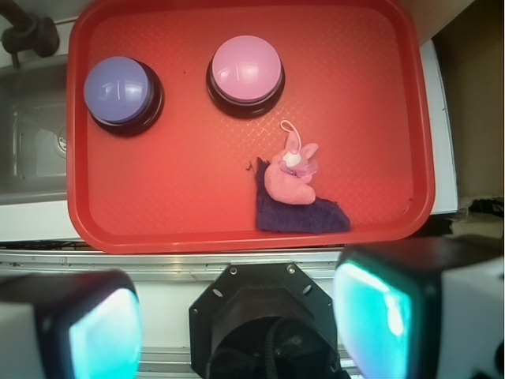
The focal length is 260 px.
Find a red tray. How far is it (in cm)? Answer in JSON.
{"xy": [157, 189], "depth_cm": 29.0}
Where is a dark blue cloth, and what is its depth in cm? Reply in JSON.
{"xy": [300, 213], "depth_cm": 27.4}
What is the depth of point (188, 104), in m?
0.295
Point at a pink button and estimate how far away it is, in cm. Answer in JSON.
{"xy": [245, 73], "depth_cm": 26.4}
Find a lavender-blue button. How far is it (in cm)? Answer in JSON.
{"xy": [121, 94], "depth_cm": 26.1}
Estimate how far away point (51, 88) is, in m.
0.293
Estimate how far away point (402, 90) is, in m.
0.303
